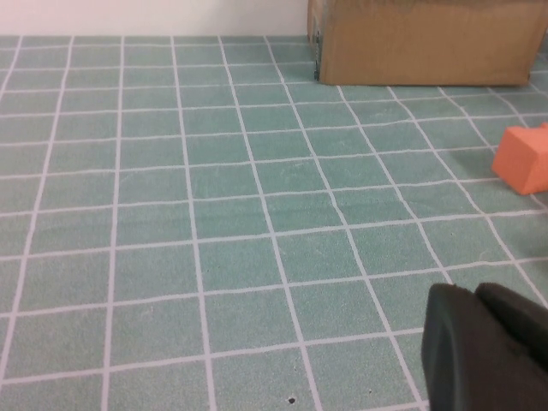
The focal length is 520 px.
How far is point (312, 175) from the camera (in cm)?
37.8
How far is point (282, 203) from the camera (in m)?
0.352
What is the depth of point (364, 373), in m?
0.259
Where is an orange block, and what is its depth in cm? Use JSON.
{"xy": [524, 157], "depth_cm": 36.2}
